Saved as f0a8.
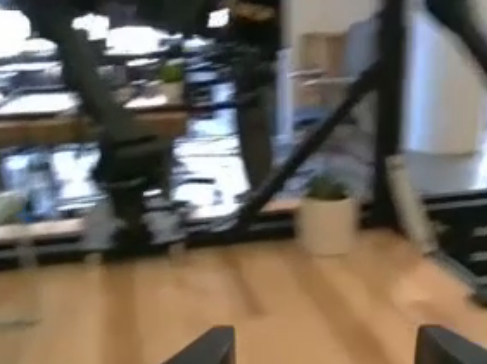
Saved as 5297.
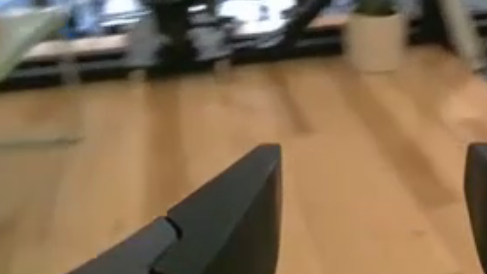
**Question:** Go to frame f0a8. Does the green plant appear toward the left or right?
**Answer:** right

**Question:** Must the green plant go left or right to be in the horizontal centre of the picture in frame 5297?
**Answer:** left

